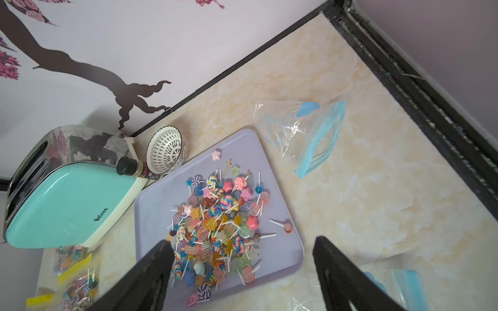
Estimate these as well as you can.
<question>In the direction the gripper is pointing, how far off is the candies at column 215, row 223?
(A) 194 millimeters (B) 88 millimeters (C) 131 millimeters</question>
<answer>A</answer>
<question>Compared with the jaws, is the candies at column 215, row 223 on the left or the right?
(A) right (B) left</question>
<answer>B</answer>
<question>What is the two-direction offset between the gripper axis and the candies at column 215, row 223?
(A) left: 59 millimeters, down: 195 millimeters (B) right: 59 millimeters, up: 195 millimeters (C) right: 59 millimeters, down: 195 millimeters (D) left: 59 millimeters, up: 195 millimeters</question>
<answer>A</answer>
